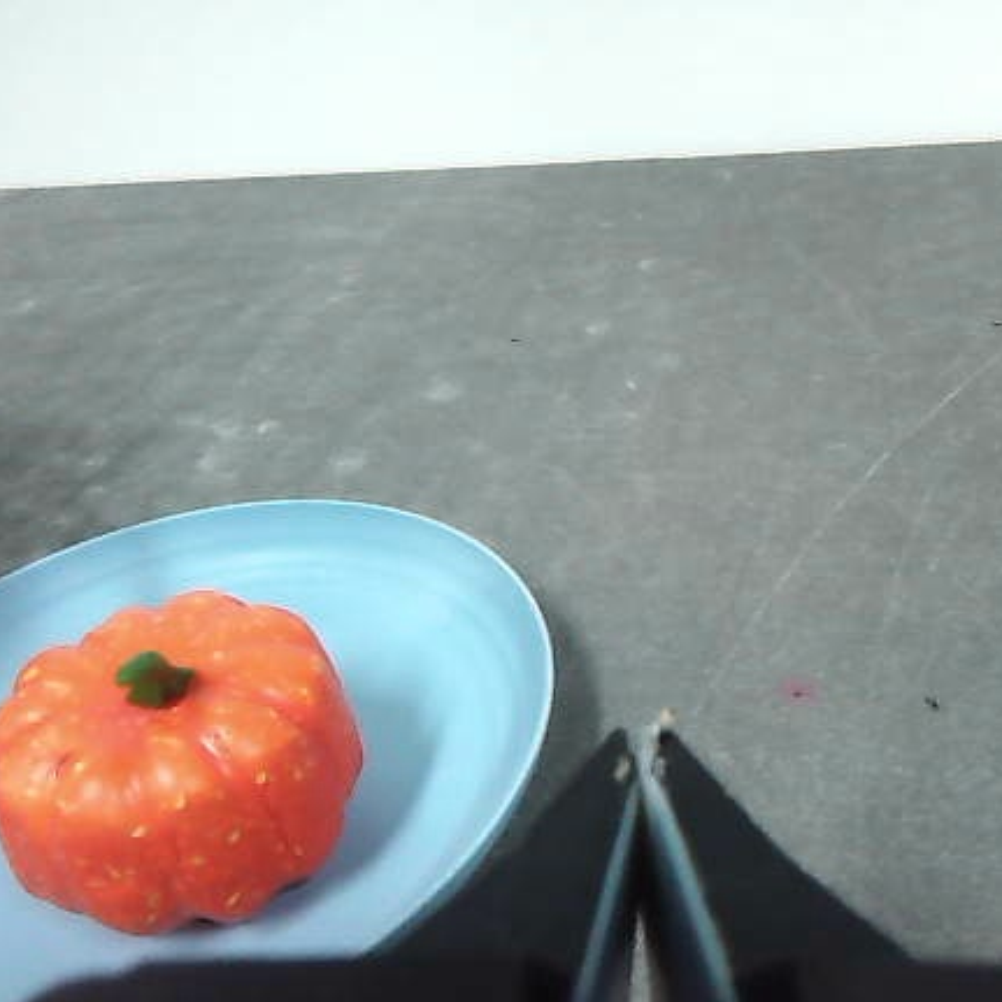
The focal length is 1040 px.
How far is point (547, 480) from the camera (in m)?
0.40
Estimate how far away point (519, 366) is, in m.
0.48
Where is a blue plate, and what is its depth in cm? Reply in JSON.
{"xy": [428, 626], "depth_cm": 32.6}
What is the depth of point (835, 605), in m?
0.33
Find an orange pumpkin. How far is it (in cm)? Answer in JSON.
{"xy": [175, 756], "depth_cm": 22.0}
